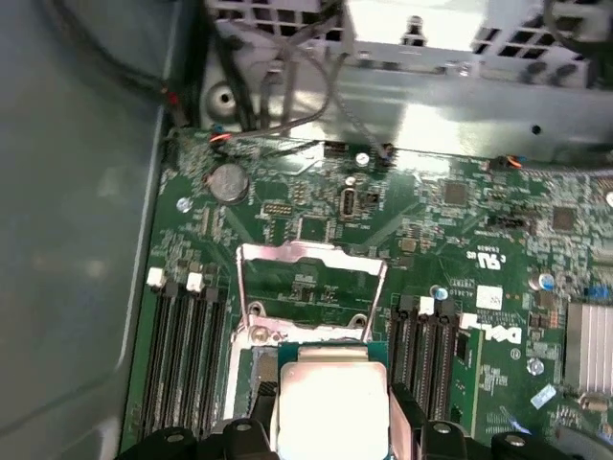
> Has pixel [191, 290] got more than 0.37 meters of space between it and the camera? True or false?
False
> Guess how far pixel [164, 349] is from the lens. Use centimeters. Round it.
Approximately 20 centimeters
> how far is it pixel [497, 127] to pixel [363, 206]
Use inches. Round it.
Approximately 4 inches
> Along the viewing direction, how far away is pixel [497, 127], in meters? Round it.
Approximately 0.22 meters
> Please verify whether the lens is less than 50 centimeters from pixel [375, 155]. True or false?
True
